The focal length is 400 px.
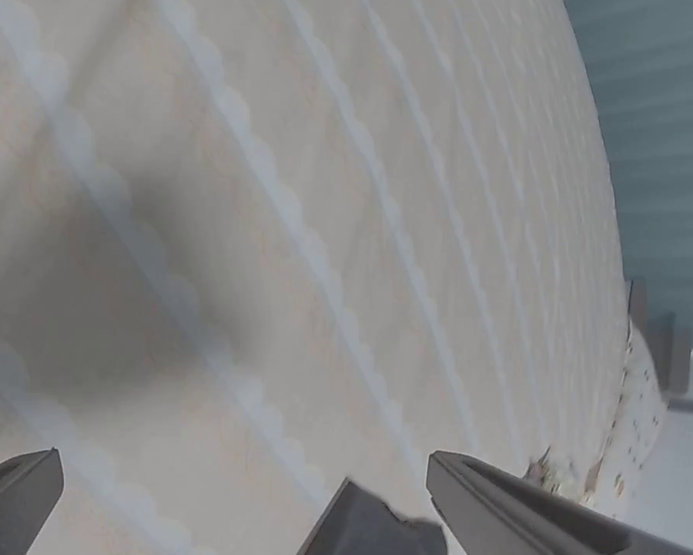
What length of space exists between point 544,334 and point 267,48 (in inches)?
20.22

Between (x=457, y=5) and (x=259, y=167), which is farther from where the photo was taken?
(x=457, y=5)

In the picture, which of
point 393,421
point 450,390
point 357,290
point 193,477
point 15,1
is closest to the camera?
point 15,1

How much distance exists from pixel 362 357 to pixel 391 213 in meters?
0.097

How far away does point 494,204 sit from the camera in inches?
15.97

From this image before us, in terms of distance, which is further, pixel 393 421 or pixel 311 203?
pixel 393 421

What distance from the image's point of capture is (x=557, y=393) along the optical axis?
0.630m

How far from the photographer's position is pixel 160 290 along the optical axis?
0.160m

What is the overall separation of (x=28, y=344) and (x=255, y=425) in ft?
0.394

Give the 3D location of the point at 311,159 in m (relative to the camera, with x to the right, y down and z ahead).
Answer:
(-0.018, -0.066, 0.221)

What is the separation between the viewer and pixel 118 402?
14.6cm

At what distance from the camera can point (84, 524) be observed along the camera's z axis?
133 mm

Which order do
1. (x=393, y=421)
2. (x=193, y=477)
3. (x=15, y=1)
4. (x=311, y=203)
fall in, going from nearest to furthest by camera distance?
1. (x=15, y=1)
2. (x=193, y=477)
3. (x=311, y=203)
4. (x=393, y=421)

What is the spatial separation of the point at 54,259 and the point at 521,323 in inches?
18.76

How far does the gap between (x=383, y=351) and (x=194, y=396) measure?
13.8 cm

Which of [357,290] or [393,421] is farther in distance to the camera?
[393,421]

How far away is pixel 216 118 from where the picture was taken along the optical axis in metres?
0.176

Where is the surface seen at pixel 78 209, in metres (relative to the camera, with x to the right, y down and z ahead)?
(-0.104, -0.027, 0.132)

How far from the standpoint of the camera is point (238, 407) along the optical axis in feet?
0.627

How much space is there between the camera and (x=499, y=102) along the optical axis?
0.429 meters

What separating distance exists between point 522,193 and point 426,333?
0.841 feet

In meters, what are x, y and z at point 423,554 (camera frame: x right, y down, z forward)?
(0.079, 0.238, 0.316)

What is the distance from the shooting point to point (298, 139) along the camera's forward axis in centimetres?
21.4
